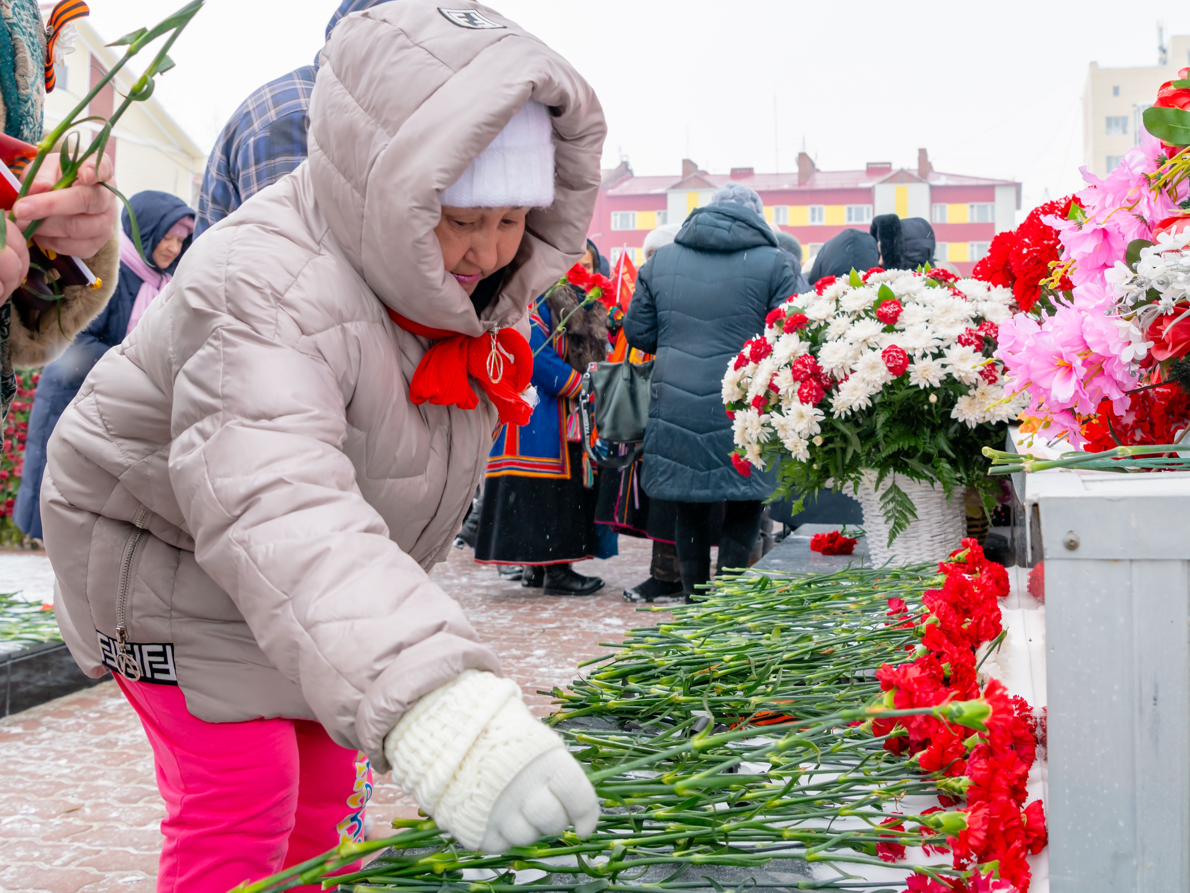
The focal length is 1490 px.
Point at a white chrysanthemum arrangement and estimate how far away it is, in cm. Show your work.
Position in the image: (873, 382)
Opposite edges: (732, 416), (992, 348)
Size in pixels = sqrt((992 - 732)^2 + (416 - 348)^2) = 269 px
Physical size ≈ 48.8 cm
Depth = focal length * physical size / size in pixels = 1490 * 48.8 / 269 = 270.3 cm
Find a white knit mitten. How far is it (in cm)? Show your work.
Position in the image: (488, 765)
Opposite edges: (403, 714), (592, 832)
Size in pixels = sqrt((592 - 403)^2 + (832 - 714)^2) = 223 px
Physical size ≈ 19.7 cm
Depth = focal length * physical size / size in pixels = 1490 * 19.7 / 223 = 131.6 cm
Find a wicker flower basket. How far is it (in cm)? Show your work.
Position in the image: (921, 530)
Opposite edges: (859, 505), (965, 532)
Size in pixels = sqrt((965 - 859)^2 + (532 - 505)^2) = 109 px
Physical size ≈ 20.6 cm
Depth = focal length * physical size / size in pixels = 1490 * 20.6 / 109 = 281.6 cm
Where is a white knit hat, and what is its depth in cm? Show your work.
Position in the image: (510, 166)
Opposite edges: (457, 207), (550, 129)
Size in pixels = sqrt((550 - 457)^2 + (207 - 129)^2) = 121 px
Physical size ≈ 13.2 cm
Depth = focal length * physical size / size in pixels = 1490 * 13.2 / 121 = 162.5 cm
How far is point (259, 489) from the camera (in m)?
1.443
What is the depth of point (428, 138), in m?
1.541
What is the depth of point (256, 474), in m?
1.447
